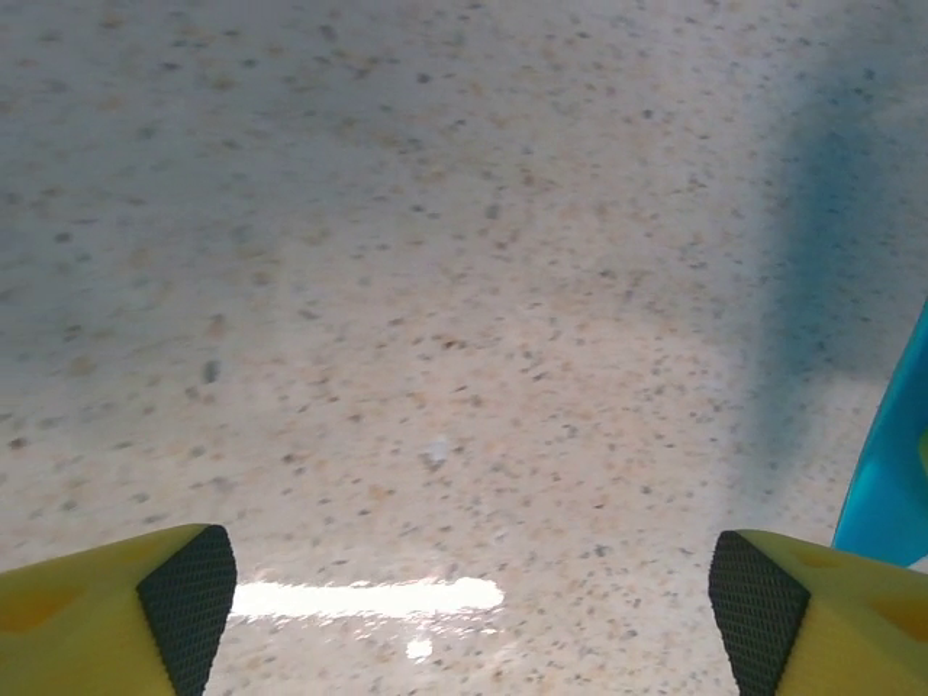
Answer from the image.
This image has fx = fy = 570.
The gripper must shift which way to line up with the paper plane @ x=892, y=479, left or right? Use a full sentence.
In the photo, the paper plane @ x=892, y=479 is found to the right of the gripper.

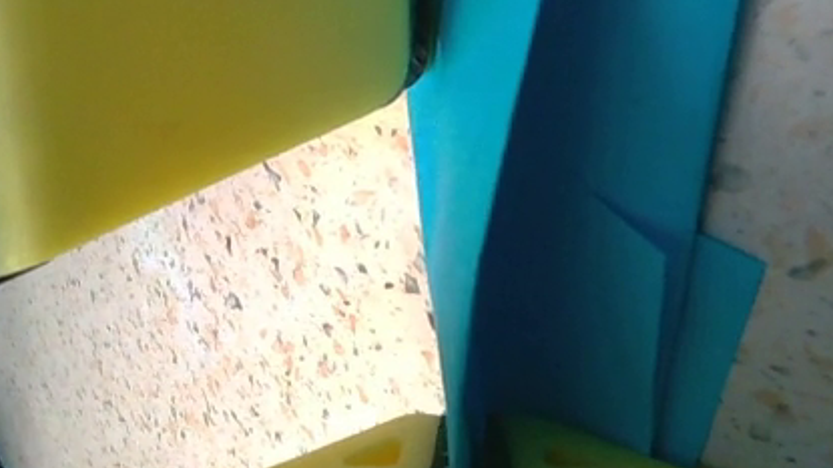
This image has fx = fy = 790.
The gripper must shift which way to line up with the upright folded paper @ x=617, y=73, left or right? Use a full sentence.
In the photo, the upright folded paper @ x=617, y=73 is found to the right of the gripper.

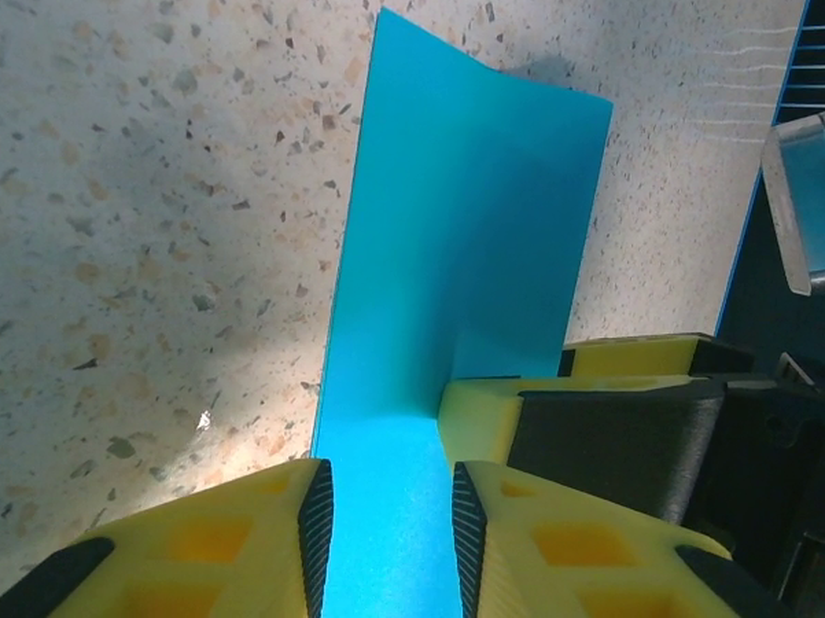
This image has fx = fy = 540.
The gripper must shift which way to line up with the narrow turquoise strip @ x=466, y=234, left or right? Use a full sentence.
In the photo, the narrow turquoise strip @ x=466, y=234 is found to the right of the gripper.

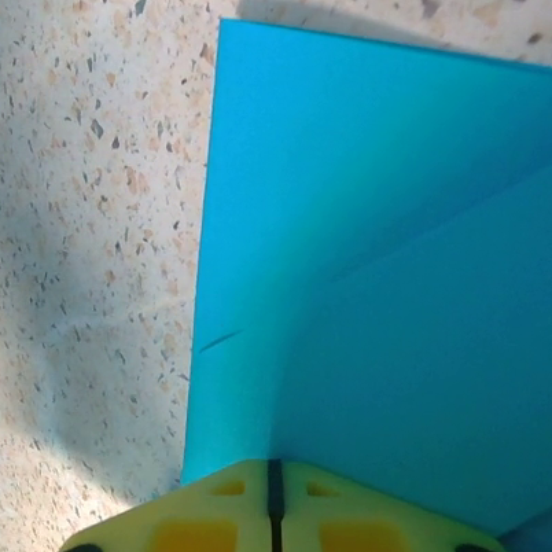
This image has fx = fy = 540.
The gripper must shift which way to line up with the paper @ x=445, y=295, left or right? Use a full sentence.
In the photo, the paper @ x=445, y=295 is found to the right of the gripper.

